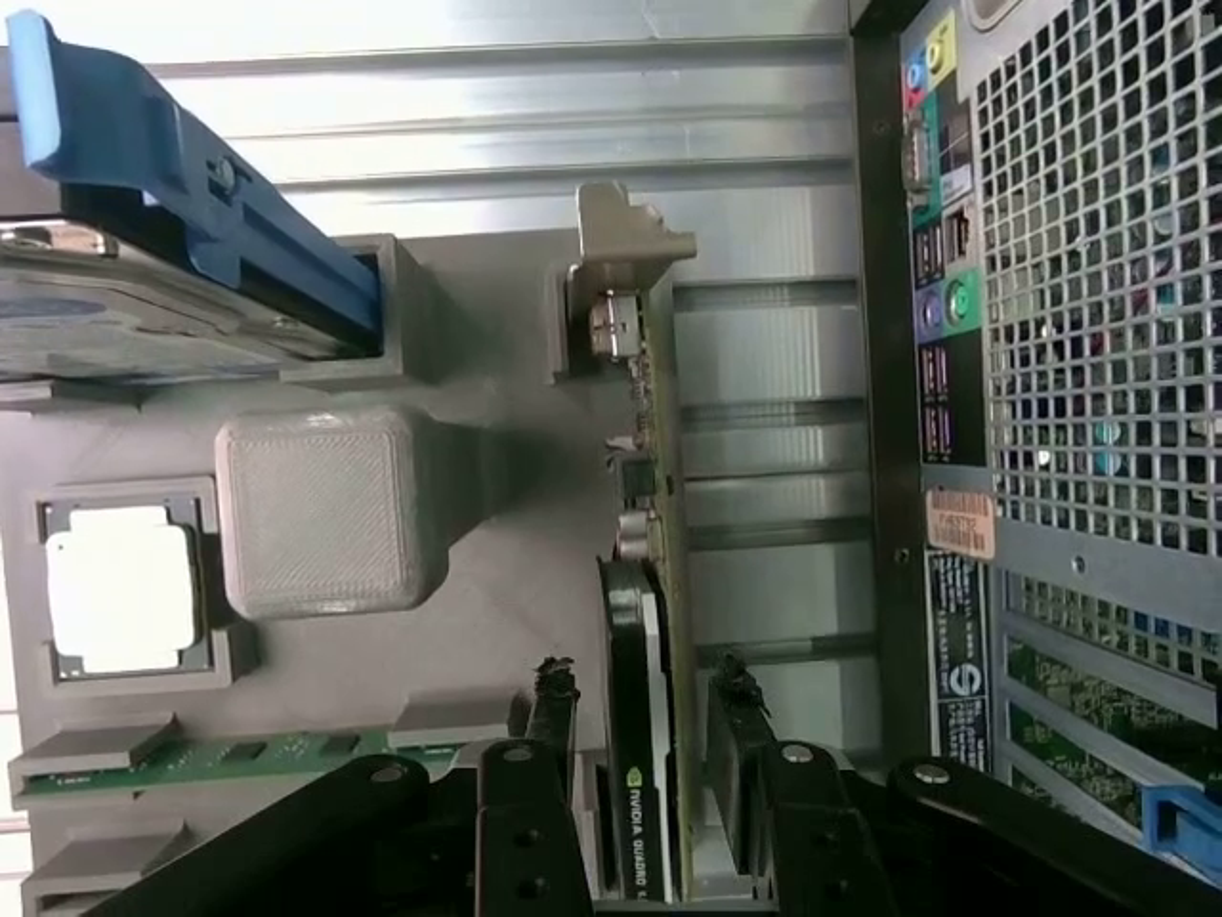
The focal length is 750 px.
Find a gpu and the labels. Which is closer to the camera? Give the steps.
Gpu: at (661, 469), depth: about 16.6 cm
Labels: at (959, 524), depth: about 21.2 cm
Comparison: 16.6 < 21.2
Closer to the camera: gpu
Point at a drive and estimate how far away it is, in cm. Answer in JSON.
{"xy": [115, 316], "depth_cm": 13.3}
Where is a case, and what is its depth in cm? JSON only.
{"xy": [1070, 287], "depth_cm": 16.1}
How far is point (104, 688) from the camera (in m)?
0.225
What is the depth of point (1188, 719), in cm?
13.6
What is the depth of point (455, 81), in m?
0.243
